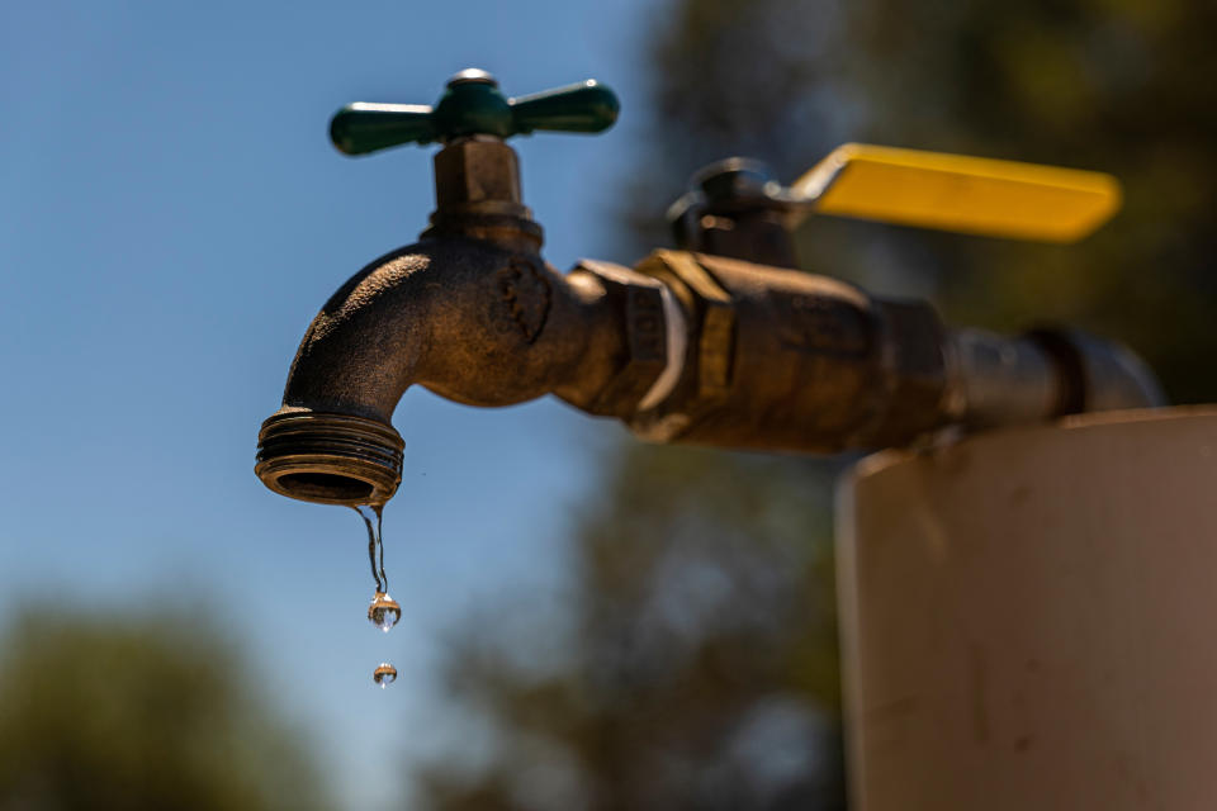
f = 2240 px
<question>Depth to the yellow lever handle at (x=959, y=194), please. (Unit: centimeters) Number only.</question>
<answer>51.5</answer>
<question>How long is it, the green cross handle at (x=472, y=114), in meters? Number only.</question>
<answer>0.054</answer>
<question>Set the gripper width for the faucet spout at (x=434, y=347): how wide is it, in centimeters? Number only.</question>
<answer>2.9</answer>
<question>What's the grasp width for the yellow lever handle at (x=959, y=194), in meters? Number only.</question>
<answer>0.017</answer>
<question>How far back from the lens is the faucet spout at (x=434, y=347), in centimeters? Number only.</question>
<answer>39.9</answer>
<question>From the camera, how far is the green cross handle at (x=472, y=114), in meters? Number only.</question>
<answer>0.419</answer>
